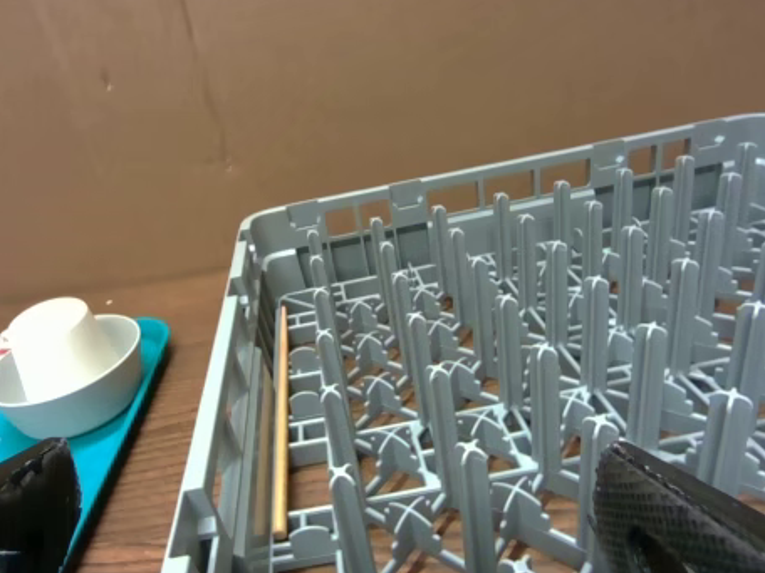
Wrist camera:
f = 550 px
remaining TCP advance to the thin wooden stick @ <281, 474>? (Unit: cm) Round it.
Roughly 16 centimeters.
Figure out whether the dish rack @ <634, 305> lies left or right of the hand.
Confirmed: right.
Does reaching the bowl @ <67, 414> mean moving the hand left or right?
Left for the bowl @ <67, 414>.
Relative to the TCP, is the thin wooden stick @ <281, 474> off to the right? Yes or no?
no
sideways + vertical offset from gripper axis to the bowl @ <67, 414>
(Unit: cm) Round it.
In the gripper frame, pointing the fingers straight at the bowl @ <67, 414> calls for a shift of 19 centimeters to the left and 18 centimeters down.
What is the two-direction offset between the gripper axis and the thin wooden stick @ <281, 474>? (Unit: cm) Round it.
You'd move 3 centimeters to the left and 17 centimeters down.
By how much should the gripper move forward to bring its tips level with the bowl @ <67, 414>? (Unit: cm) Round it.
That'd be 24 centimeters.
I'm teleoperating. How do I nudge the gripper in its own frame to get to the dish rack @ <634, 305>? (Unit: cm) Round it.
The TCP reaches the dish rack @ <634, 305> after a tool-frame translation of 21 centimeters to the right, 11 centimeters down and 26 centimeters forward.
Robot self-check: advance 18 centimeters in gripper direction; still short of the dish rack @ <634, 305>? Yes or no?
yes
